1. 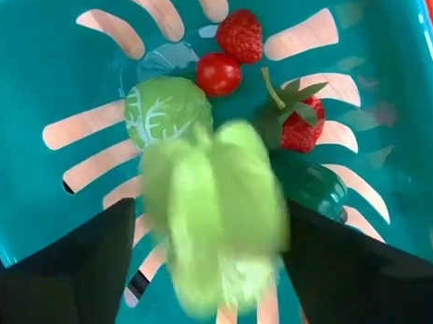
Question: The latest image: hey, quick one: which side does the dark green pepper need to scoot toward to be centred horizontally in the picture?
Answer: left

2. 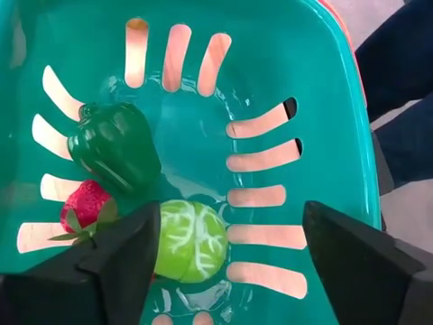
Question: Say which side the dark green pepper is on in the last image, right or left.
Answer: left

